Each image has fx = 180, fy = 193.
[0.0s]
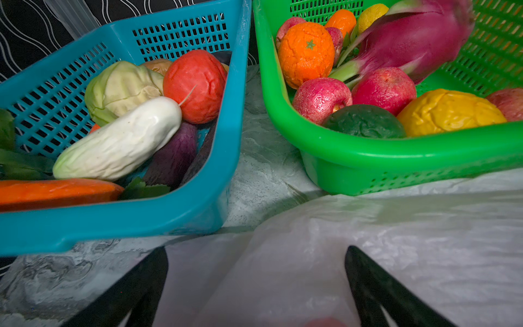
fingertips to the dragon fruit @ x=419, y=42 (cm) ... 25
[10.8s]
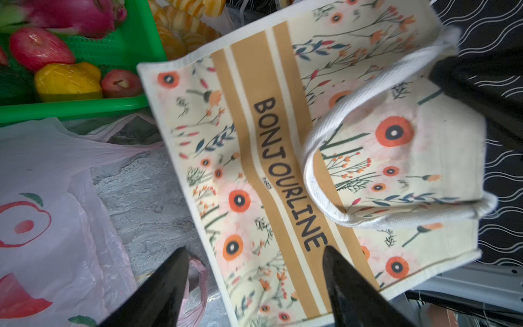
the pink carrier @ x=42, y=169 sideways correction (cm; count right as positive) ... -29
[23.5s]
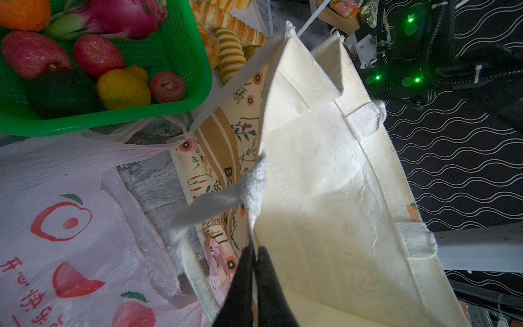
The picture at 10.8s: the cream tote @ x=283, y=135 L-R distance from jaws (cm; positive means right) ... 3
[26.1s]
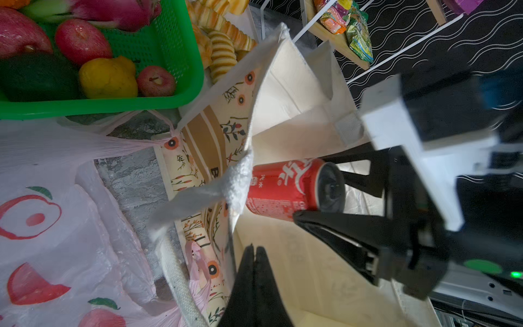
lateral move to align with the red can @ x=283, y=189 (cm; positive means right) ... 3
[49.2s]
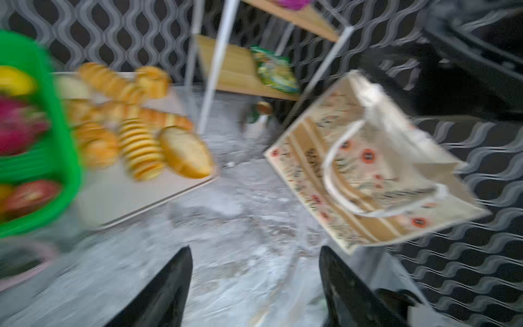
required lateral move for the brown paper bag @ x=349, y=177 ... right
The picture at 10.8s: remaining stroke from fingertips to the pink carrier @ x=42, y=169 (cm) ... 16
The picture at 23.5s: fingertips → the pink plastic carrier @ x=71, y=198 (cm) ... 31
